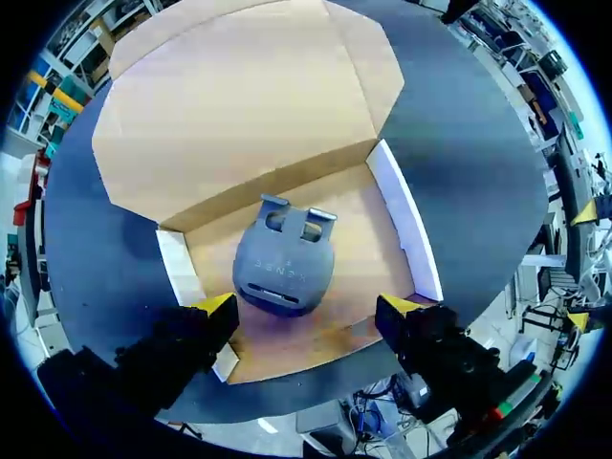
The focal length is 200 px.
[request] Give the depth of point <276, 240> relative to the camera.
(1) 0.146 m
(2) 0.218 m
[reply] (1) 0.146 m
[request] Next: point <394, 317> or point <250, 258>, which is closer to the camera?
(1) point <250, 258>
(2) point <394, 317>
[reply] (2) point <394, 317>
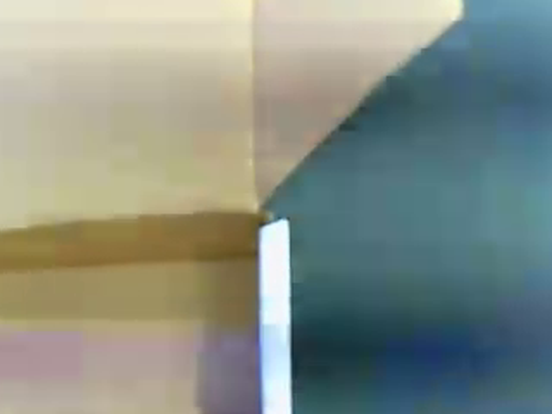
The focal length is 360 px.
[request] Give the depth of point <180, 278> relative to the camera.
(1) 0.064 m
(2) 0.110 m
(3) 0.022 m
(4) 0.037 m
[reply] (2) 0.110 m
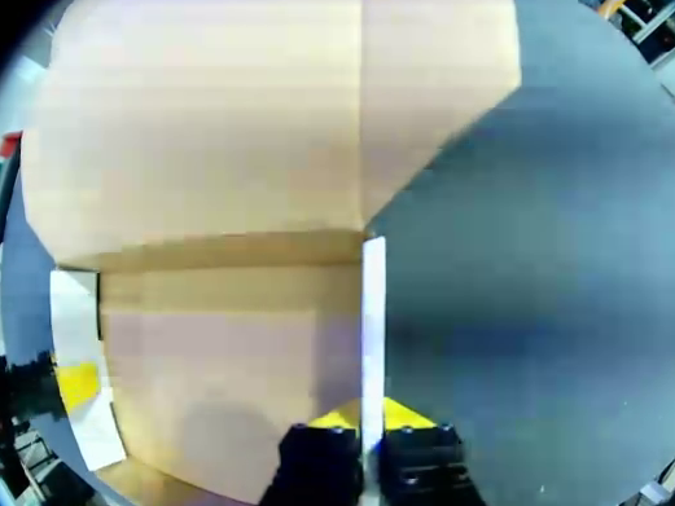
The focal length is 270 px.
[request] Give the depth of point <241, 339> relative to the camera.
(1) 0.115 m
(2) 0.082 m
[reply] (1) 0.115 m
